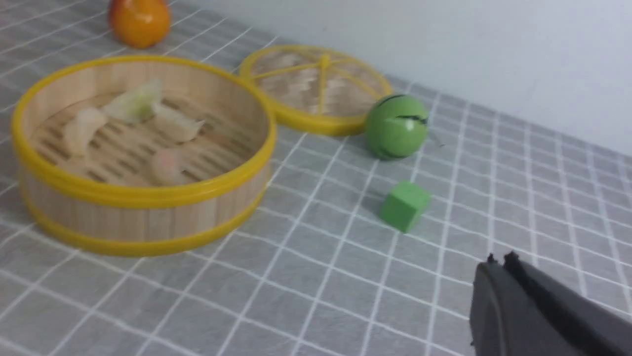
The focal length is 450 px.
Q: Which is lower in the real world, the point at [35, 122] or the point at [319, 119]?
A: the point at [319, 119]
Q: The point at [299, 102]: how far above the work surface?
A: 30 millimetres
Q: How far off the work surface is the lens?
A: 299 millimetres
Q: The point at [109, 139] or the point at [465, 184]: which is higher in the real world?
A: the point at [109, 139]
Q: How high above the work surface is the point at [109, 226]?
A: 37 millimetres
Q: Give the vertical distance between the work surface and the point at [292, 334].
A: 0 millimetres
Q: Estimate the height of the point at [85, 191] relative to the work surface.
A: 66 millimetres
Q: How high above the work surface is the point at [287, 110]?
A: 26 millimetres
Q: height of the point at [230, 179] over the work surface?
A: 65 millimetres
